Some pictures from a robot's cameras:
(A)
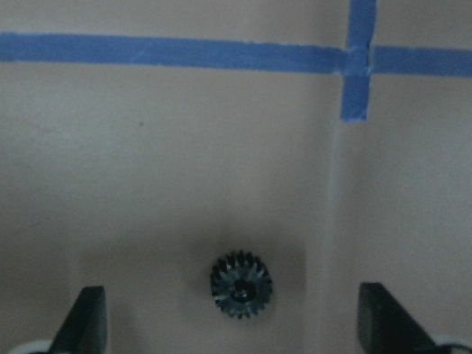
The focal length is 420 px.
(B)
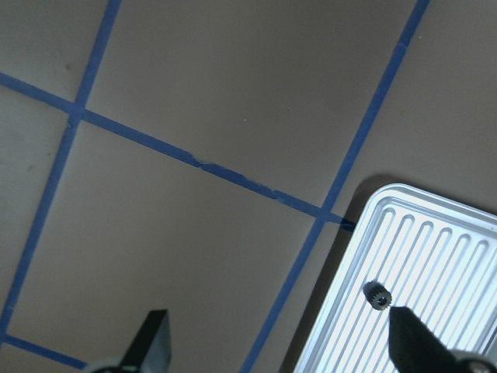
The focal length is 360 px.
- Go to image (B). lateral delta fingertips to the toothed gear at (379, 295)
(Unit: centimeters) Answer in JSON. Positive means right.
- {"right_cm": 11}
